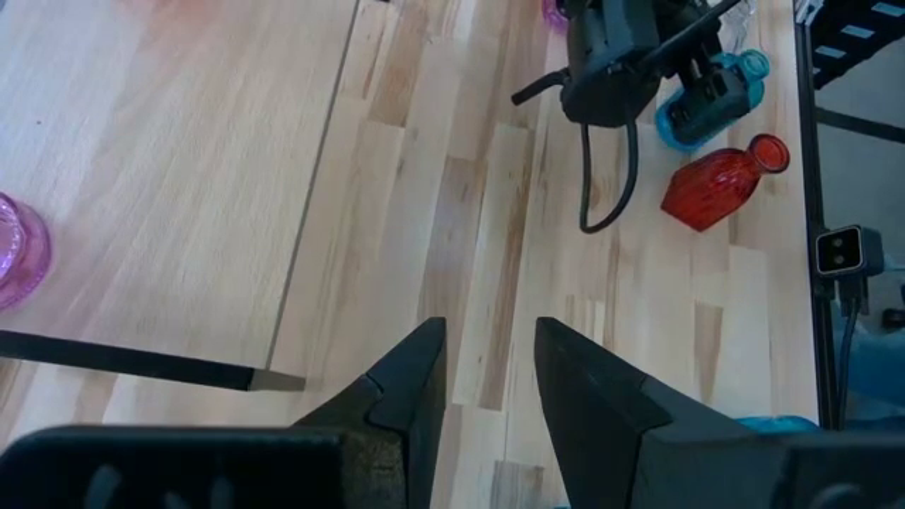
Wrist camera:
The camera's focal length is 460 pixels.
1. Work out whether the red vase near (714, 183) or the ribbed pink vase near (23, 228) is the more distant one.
the red vase
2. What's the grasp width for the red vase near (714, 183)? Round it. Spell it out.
six centimetres
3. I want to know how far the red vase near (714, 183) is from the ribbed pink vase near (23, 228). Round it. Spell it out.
fifty centimetres
